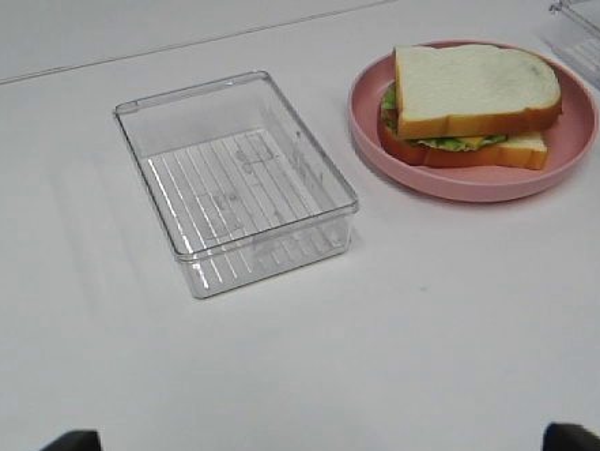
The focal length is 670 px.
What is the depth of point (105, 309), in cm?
46.5
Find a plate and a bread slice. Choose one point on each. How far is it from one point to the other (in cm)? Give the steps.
Plate: at (569, 136), depth ≈ 57.0 cm
Bread slice: at (472, 89), depth ≈ 54.8 cm
Gap across the image ≈ 9.3 cm
Depth gap = 57.0 − 54.8 = 2.2 cm
Distance = √(gap across the image² + depth gap²) = √(9.3² + 2.2²) = 9.6 cm
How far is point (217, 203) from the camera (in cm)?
53.8
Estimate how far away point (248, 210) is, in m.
0.533
